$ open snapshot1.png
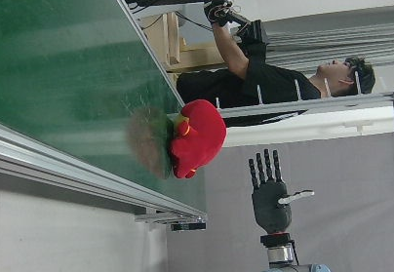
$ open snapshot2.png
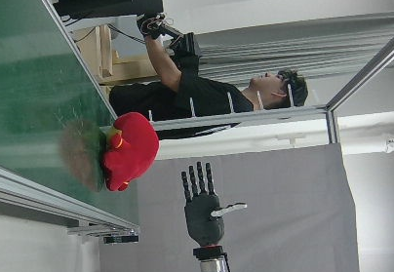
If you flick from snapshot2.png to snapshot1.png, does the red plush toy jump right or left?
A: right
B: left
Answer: A
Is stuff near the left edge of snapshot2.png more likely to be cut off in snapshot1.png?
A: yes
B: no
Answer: B
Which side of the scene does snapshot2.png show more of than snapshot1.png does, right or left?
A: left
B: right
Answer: B
